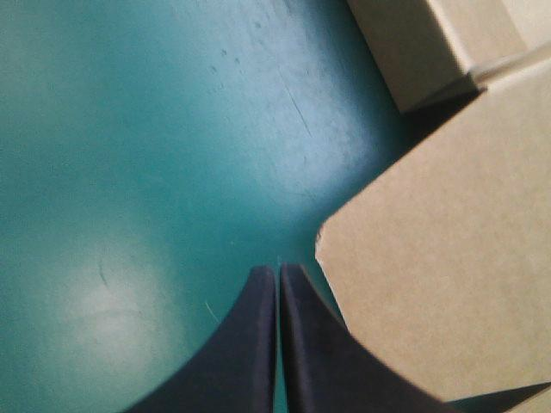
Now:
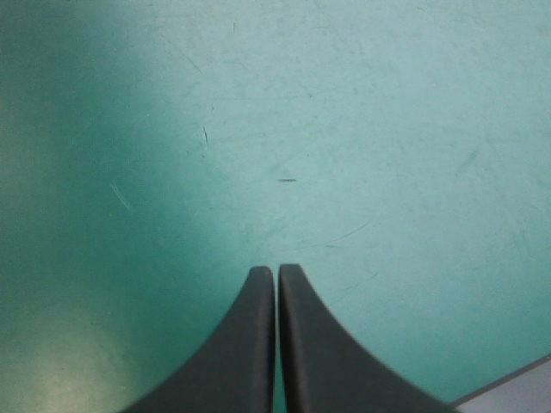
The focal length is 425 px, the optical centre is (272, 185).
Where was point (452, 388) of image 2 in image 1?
out of view
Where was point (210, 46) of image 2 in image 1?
[288, 183]
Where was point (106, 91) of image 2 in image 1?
[204, 225]
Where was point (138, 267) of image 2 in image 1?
hidden
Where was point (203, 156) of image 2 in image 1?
hidden
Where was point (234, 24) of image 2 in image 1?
[309, 162]
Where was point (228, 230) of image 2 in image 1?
hidden
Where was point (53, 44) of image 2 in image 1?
[158, 181]
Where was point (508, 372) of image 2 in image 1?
out of view
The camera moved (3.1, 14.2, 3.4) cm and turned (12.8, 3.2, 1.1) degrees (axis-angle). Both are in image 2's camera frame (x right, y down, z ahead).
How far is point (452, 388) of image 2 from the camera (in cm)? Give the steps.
Same point in image 1: out of view, so can't triangulate
Depth ~ 20.0 cm
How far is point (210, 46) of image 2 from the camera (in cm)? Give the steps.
Same point in image 1: (288, 183)
Lens distortion: small
With the camera's turn undone = (288, 183) rotated by (-12.8, -3.2, -1.1) degrees = (265, 279)
Disparity in y = 279 - 46 = 233 px
Pixels from centre = 279 - 185 = 94 px
Depth = (focal length * move down - pixels from centre * move ahead) / disparity = (425 * 14.2 - 94 * 3.4) / 233 = (6035 - 319.6) / 233 = 5715.4 / 233 = 24.5 cm
